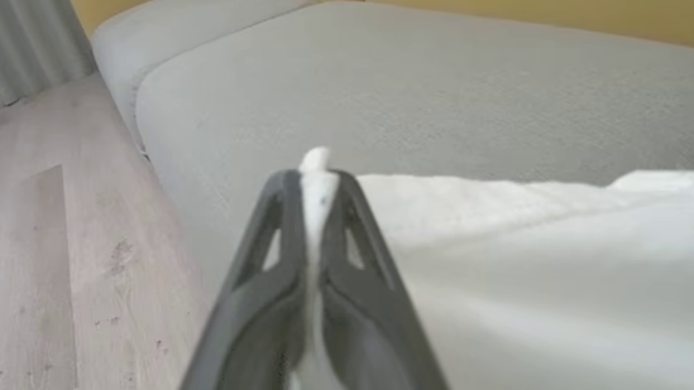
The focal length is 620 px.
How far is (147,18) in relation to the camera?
1.88 m

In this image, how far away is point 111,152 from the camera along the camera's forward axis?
6.487 ft

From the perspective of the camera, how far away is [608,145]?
53.4cm

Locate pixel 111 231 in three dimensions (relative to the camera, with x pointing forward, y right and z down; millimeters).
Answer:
(1457, -566, 87)

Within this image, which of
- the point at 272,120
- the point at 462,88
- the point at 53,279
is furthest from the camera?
the point at 53,279

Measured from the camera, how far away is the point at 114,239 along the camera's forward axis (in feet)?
4.69

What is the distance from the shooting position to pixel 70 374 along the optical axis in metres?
1.03

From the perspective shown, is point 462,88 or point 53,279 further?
point 53,279

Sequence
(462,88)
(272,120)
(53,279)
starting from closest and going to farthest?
(462,88) < (272,120) < (53,279)

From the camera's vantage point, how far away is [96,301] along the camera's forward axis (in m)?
1.21

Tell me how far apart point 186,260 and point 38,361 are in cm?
32.3

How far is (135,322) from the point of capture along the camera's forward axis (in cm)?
111.8

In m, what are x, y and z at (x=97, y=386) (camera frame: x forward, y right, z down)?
(0.991, -0.402, 0.308)

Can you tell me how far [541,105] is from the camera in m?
0.62

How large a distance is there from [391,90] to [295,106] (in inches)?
5.20

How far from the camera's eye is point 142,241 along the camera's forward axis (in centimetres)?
138.4

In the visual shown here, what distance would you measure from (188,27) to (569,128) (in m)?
1.21

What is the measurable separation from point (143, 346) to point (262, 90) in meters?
0.49

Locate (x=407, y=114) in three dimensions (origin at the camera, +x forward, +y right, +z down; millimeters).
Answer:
(674, 64, -89)

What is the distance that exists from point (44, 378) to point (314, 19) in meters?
0.83

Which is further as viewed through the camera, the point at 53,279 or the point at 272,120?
the point at 53,279

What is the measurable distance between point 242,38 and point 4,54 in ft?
7.69
